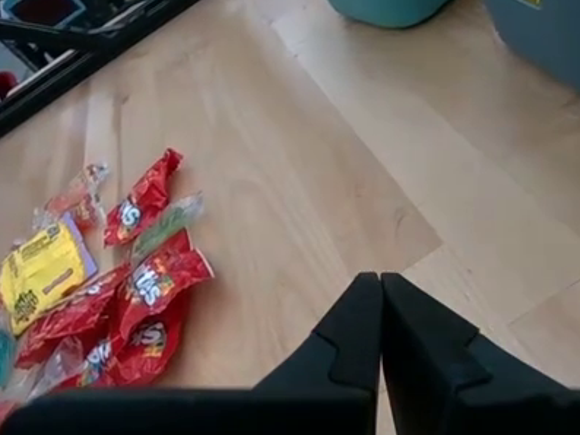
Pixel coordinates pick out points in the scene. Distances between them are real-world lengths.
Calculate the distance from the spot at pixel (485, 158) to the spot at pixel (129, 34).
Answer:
Approximately 58.7cm.
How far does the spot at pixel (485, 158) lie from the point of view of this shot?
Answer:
Approximately 24.2cm.
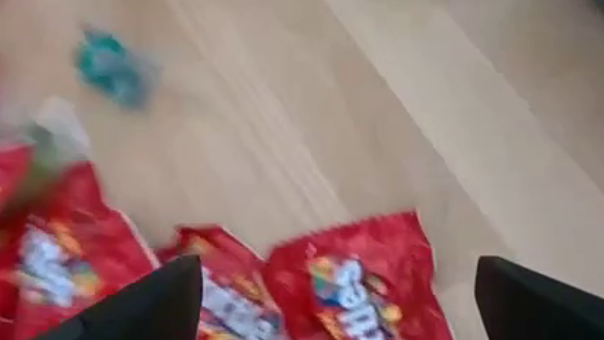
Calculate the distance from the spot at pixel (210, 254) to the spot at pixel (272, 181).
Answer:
Approximately 4.2cm.
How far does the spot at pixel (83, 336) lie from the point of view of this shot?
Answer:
Approximately 6.4cm.
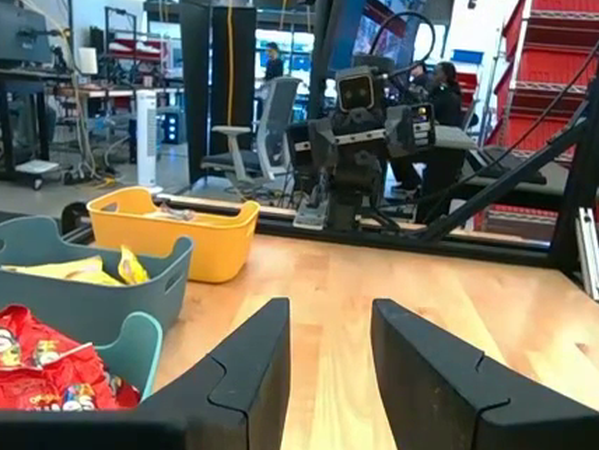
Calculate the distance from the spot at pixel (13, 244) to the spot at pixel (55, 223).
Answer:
Approximately 4.8cm.
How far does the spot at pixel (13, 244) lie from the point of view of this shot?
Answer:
Approximately 47.5cm.
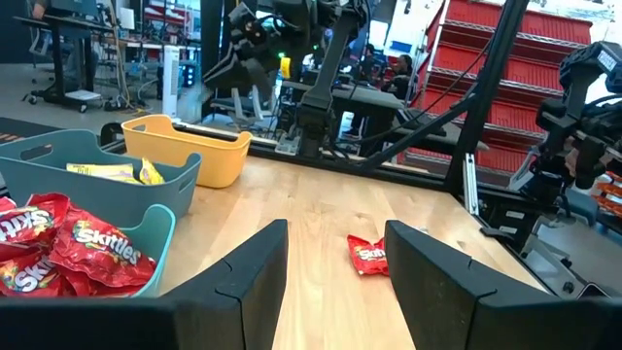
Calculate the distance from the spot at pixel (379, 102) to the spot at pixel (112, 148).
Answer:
Approximately 94.3cm.
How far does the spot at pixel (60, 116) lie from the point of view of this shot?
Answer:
Approximately 325.3cm.
